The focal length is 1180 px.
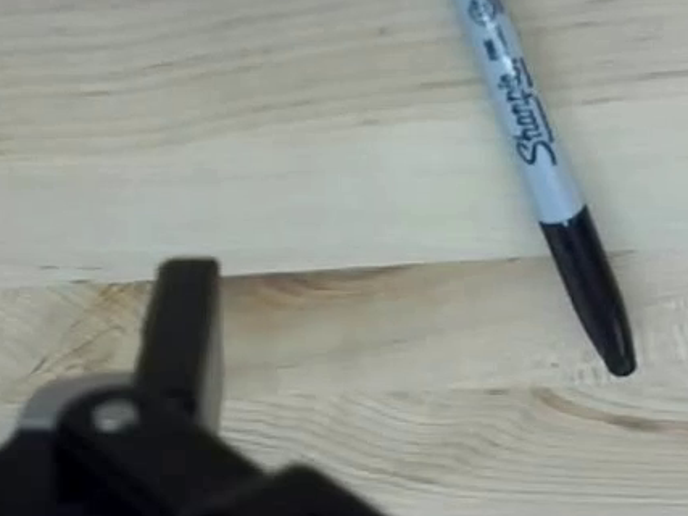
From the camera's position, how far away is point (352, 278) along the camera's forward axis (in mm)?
335

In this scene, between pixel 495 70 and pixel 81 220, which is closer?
pixel 495 70

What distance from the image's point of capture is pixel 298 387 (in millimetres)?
359

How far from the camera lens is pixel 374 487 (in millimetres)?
371

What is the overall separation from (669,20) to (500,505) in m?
0.159

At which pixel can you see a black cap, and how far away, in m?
[588, 292], 0.306 m

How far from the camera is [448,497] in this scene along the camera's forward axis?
1.205 feet

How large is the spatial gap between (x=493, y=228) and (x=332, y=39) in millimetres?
67

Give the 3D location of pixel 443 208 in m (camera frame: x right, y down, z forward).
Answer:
(0.027, -0.013, 0.319)

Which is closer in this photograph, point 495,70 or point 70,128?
point 495,70

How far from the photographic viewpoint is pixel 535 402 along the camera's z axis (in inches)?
13.53

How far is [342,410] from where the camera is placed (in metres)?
0.359

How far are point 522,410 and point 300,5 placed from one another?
0.134m

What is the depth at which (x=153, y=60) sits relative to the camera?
0.314 metres

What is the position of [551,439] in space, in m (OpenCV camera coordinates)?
(0.060, 0.052, 0.349)

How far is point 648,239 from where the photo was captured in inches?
12.25

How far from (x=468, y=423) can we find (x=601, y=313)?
6.3 cm

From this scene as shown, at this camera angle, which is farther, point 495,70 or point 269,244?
point 269,244
